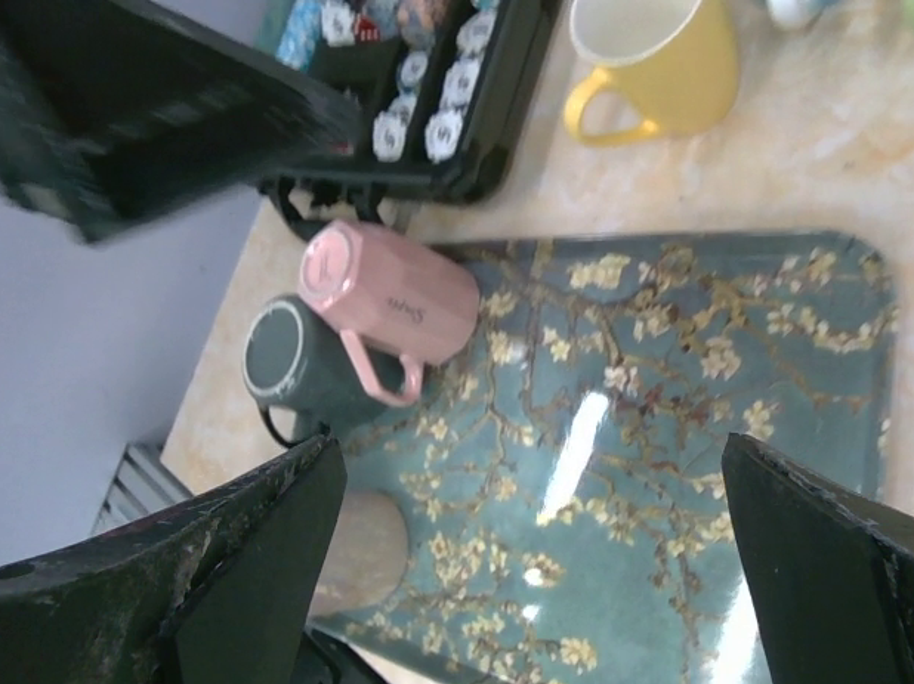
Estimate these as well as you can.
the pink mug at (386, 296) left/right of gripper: Left
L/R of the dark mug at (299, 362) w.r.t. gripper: Left
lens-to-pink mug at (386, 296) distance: 41 cm
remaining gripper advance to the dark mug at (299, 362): 20 cm
